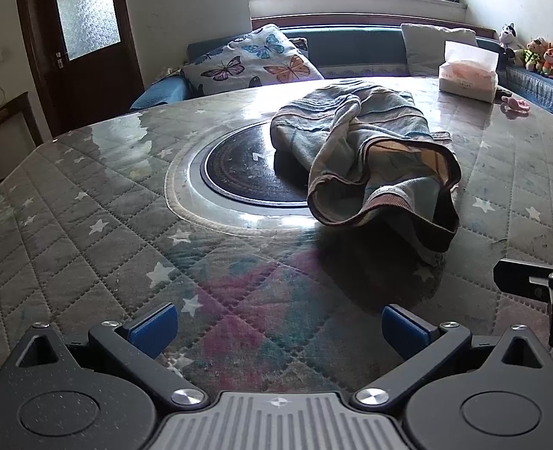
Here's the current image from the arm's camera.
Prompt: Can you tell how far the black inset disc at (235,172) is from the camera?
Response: approx. 35.2 centimetres

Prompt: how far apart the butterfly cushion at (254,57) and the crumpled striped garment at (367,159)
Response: approx. 148.0 centimetres

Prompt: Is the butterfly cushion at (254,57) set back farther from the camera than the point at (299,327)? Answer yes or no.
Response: yes

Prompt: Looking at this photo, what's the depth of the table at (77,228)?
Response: approx. 29.5 centimetres

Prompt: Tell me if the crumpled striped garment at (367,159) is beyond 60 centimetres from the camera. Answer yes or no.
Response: no

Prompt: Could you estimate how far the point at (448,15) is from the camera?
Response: approx. 216.1 centimetres

